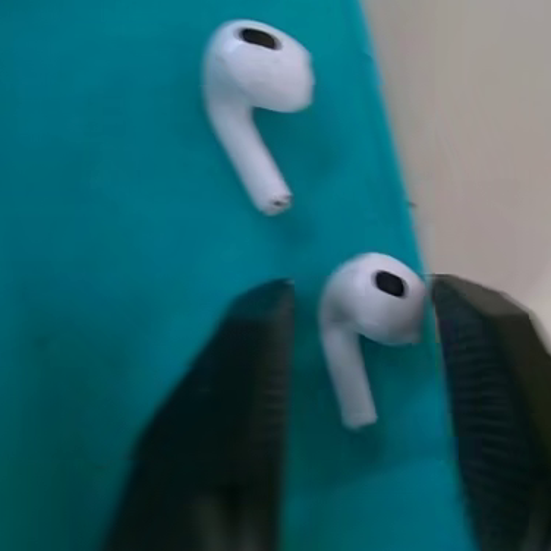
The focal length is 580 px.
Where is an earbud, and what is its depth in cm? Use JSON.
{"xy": [258, 66], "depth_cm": 8.9}
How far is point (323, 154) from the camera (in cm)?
10.7
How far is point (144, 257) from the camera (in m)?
0.103
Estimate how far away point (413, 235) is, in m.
0.111
